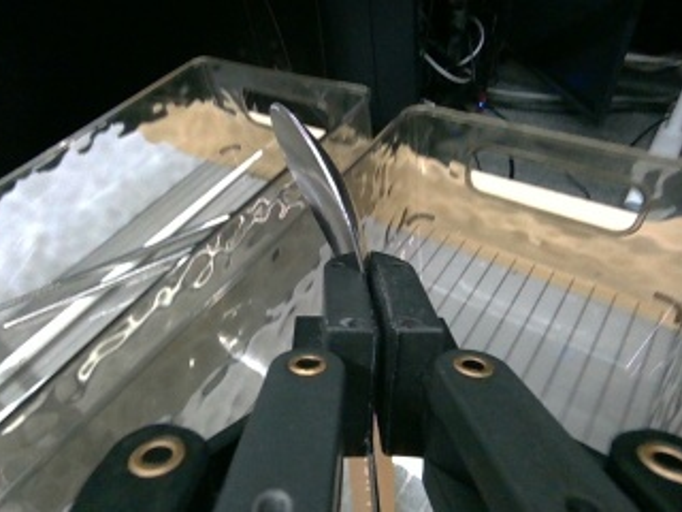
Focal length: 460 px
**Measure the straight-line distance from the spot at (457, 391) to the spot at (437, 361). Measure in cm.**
I get 0.7 centimeters.

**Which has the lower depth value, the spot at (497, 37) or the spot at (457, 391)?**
The spot at (457, 391) is closer.

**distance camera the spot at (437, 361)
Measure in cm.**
Its depth is about 7.2 centimeters.

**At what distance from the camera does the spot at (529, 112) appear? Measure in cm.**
Roughly 148.4 centimeters.

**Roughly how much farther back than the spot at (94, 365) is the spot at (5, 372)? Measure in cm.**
Just about 8.5 centimeters.

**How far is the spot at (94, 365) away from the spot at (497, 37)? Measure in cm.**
I get 153.4 centimeters.

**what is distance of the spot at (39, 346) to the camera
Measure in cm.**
Close to 26.1 centimeters.

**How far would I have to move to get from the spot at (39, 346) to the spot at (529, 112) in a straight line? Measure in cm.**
153.0 centimeters

